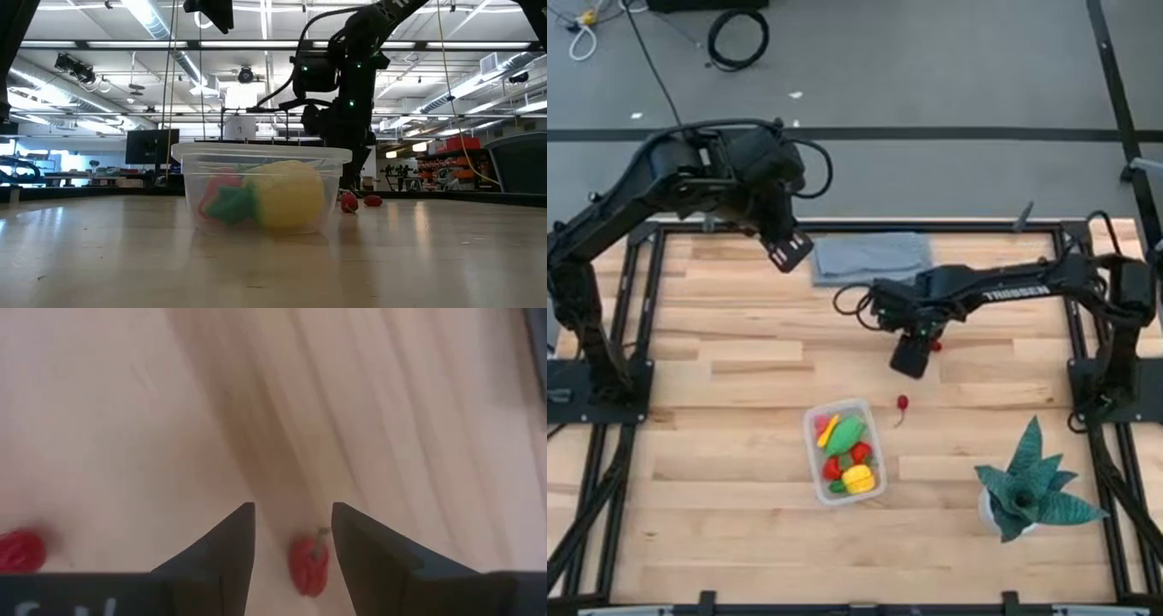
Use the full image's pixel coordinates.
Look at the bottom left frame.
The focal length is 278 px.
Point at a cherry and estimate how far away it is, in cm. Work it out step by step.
Position in the image: (308, 564)
Edges: (307, 595), (309, 533)
Size in pixels = √((309 - 307)² + (595 - 533)²) = 62 px
True size ≈ 3.3 cm
Distance = focal length × true size / size in pixels = 278 × 3.3 / 62 = 14.8 cm
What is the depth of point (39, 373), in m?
0.119
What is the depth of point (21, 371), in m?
0.118
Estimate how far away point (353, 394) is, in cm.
13.3
